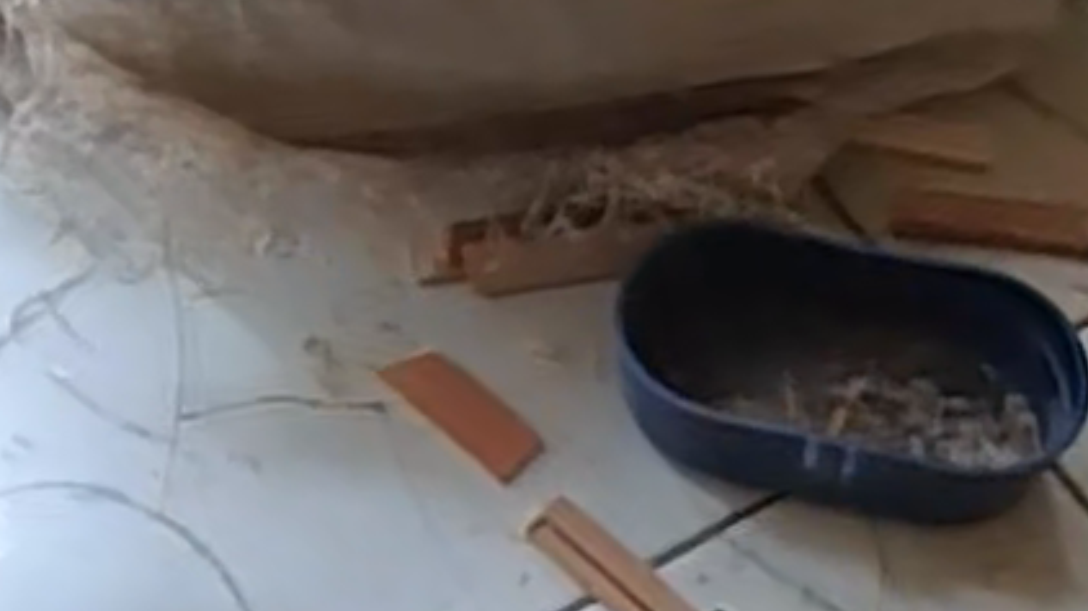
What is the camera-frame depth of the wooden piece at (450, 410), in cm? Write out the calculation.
Edges: (403, 359), (531, 466)
True size across the line of sight ~ 6.1 cm
Size in the image = sqrt((531 - 403)**2 + (466 - 359)**2) = 167 px
Focal length ~ 1830 px
Depth = focal length * true size / size in the image = 1830 * 6.1 / 167 = 66.8 cm
